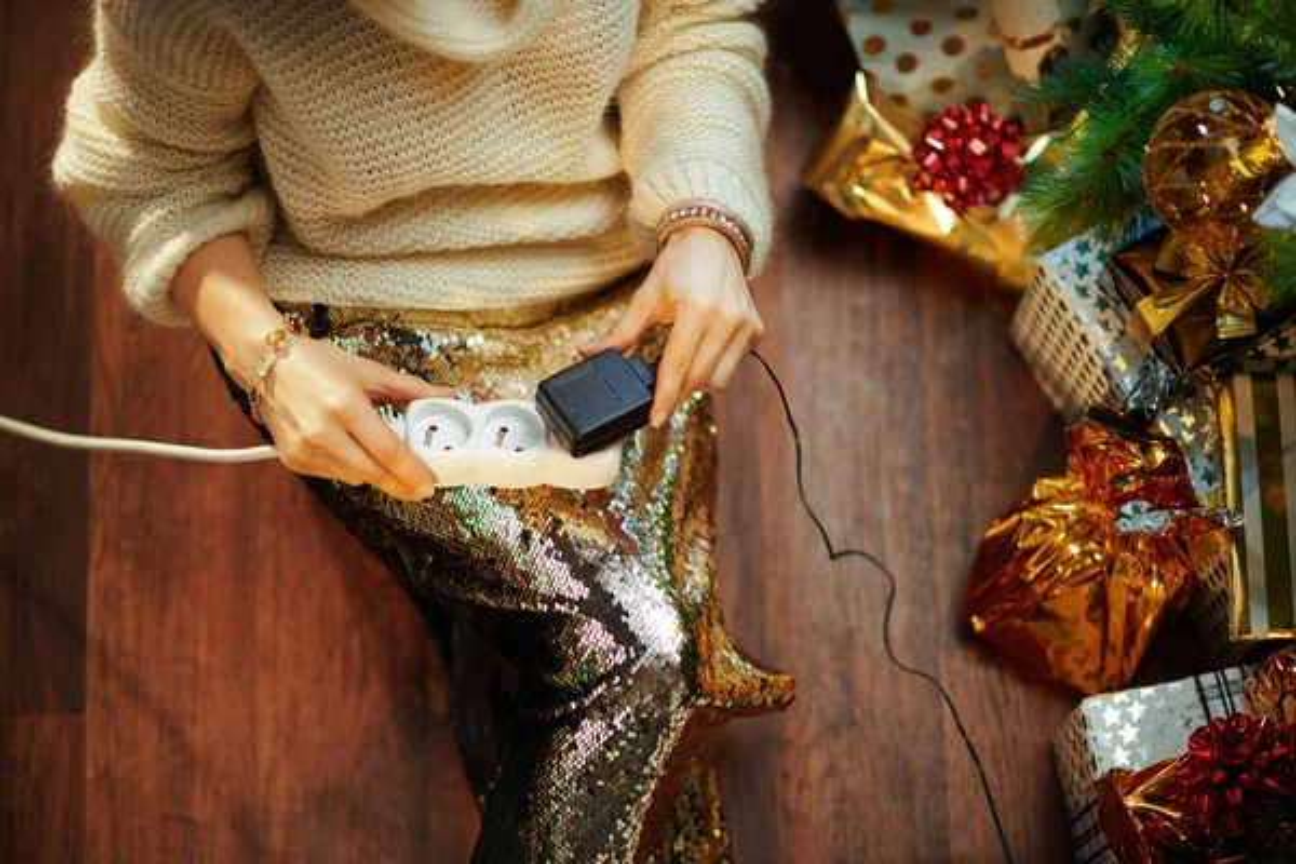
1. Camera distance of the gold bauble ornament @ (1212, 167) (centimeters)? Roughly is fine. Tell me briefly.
Approximately 121 centimetres.
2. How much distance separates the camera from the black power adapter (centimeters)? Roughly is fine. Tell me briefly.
Somewhere near 116 centimetres.
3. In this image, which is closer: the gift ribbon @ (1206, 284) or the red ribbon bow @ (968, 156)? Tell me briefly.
The gift ribbon sits closer.
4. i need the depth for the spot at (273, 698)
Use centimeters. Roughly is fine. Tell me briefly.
Looks like 154 centimetres.
